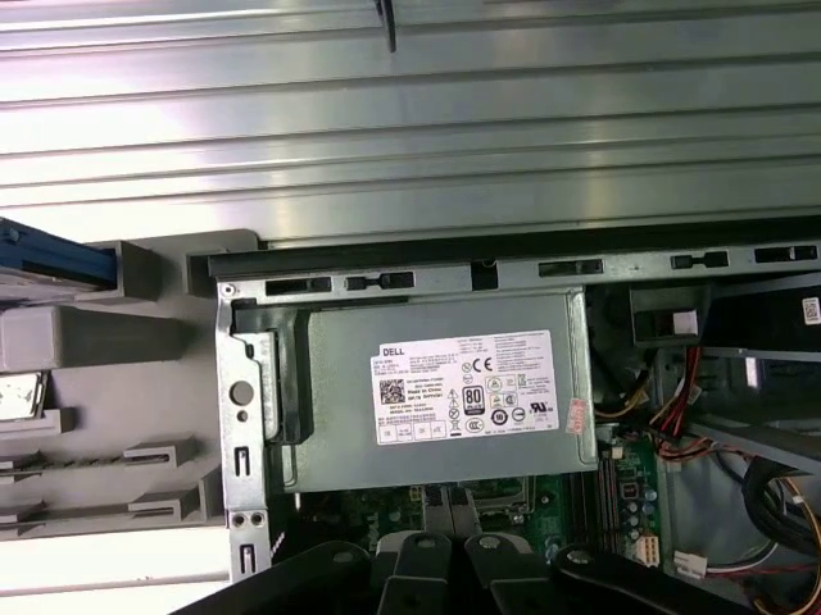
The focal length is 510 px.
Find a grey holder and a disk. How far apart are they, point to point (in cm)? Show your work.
Grey holder: at (91, 340), depth: about 25.5 cm
Disk: at (55, 260), depth: about 27.9 cm
Difference across the image: about 5.6 cm
Depth difference = 27.9 - 25.5 = 2.4 cm
Total distance = sqrt(difference across the image^2 + depth difference^2) = sqrt(5.6^2 + 2.4^2) = 6.1 cm
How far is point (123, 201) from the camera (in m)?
0.378
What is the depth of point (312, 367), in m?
0.215
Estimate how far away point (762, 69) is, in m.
0.386
